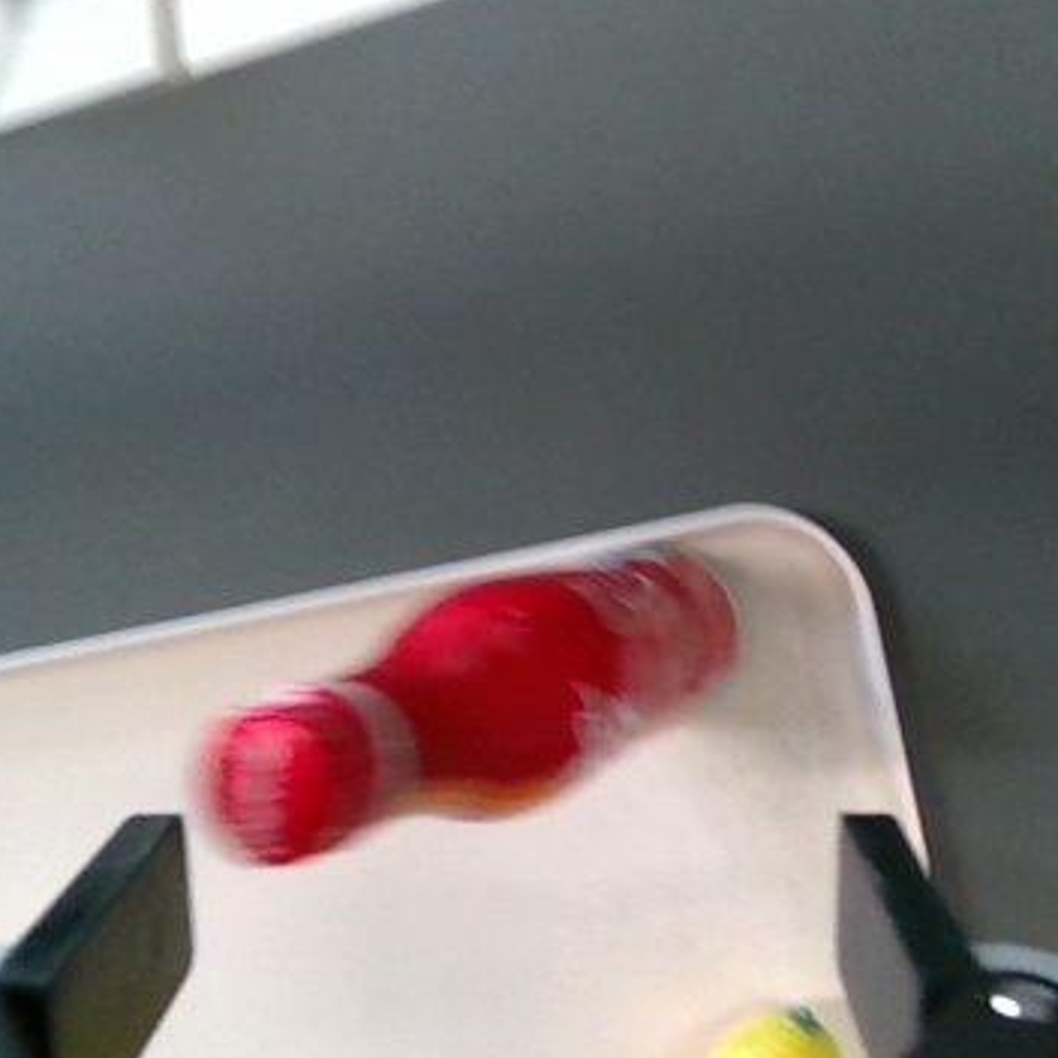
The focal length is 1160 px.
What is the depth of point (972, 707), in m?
0.330
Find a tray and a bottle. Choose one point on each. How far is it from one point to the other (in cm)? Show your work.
Tray: pixel (443, 990), depth ≈ 36.7 cm
Bottle: pixel (530, 674), depth ≈ 22.0 cm
Gap across the image ≈ 13.4 cm
Depth gap = 36.7 - 22.0 = 14.7 cm
Straight-line distance = √(gap across the image² + depth gap²) = √(13.4² + 14.7²) = 19.9 cm
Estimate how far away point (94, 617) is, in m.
0.423
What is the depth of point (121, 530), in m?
0.423
